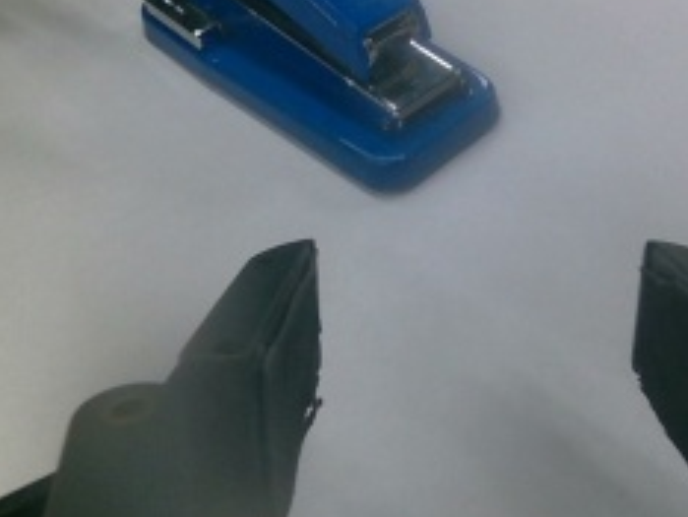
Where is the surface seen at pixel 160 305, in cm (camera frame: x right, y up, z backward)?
(-4.4, -1.1, -16.3)

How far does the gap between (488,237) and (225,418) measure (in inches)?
4.13

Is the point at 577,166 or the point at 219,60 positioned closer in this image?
the point at 577,166

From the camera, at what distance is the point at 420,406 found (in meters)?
0.136

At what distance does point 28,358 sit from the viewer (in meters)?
0.160

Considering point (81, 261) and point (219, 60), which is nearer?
point (81, 261)

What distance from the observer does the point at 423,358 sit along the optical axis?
0.467 ft

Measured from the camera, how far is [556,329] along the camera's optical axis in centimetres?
14.1

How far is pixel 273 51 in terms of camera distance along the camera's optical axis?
0.644 feet

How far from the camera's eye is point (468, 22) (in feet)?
0.713

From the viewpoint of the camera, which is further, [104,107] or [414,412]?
[104,107]

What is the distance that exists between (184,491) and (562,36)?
195 millimetres

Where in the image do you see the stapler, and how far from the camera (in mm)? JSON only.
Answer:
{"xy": [314, 33], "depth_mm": 174}

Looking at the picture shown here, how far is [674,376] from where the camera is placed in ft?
0.267

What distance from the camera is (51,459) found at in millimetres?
143

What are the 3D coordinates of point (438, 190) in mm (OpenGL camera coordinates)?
(26, 18, -172)

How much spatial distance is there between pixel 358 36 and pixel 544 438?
10.6cm

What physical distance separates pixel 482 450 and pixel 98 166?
0.138m
